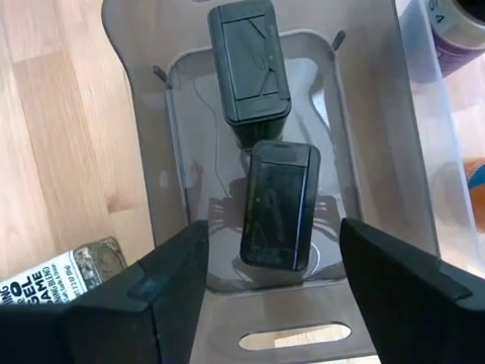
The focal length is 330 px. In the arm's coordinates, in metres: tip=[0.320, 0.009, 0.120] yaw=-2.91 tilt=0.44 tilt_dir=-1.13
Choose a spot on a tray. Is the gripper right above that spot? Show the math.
Tray: at (362, 121)
Spot straight below the gripper: (270, 231)
Error right in the picture ~ 0.064 m
Error up in the picture ~ 0.070 m
Picture right, in the arm's axes = (cos(yaw), sin(yaw)) = (cos(-2.91), sin(-2.91)) = (-0.973, -0.230)
Picture up, in the arm's axes = (-sin(yaw), cos(yaw)) = (0.230, -0.973)
Move = error right * picture right + error up * picture up = 0.064 * (-0.973, -0.230) + 0.070 * (0.230, -0.973) = (-0.046, -0.083) m
Target = tip + move = (0.320, 0.009) + (-0.046, -0.083) = (0.274, -0.074) m
Length of the move = sqrt((-0.046)**2 + (-0.083)**2) = 0.095 m
Lined up (within 0.02 m)? 0.095 >= 0.02, so no
